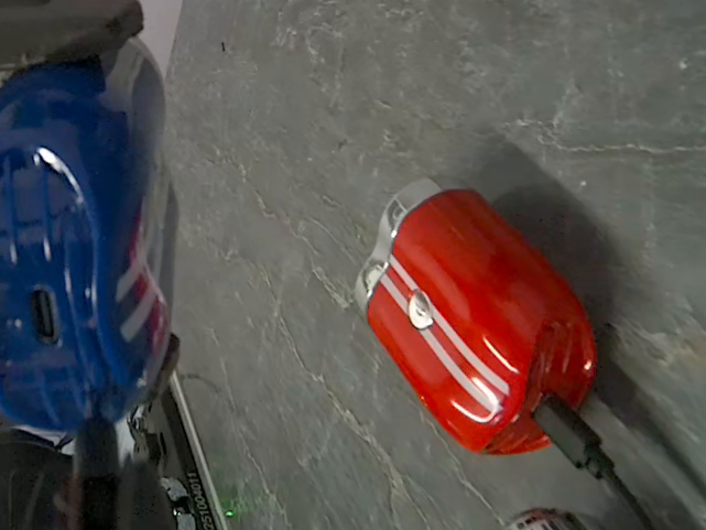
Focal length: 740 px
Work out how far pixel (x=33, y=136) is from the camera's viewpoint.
The camera is 0.102 meters from pixel (x=33, y=136).
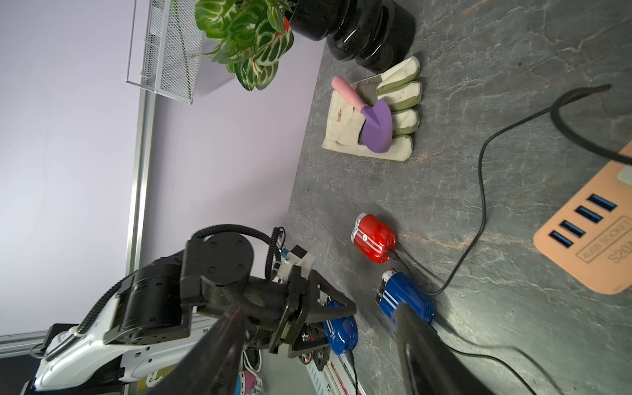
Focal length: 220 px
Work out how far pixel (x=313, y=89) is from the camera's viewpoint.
The camera is 0.659 meters from pixel (x=313, y=89).
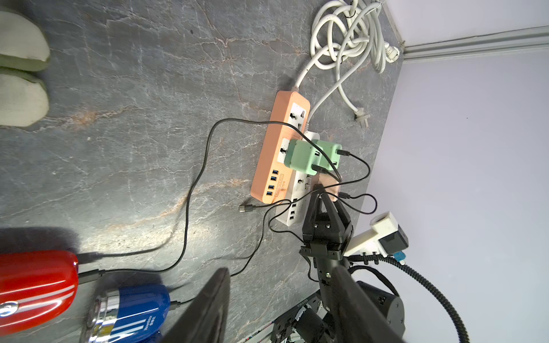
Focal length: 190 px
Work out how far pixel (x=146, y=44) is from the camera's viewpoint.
The camera is 0.177 meters from pixel (x=146, y=44).
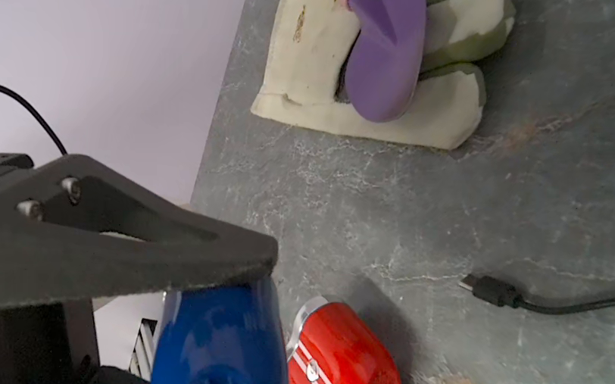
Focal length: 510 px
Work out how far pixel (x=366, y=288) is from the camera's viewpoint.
The camera is 0.290 meters from pixel (x=366, y=288).
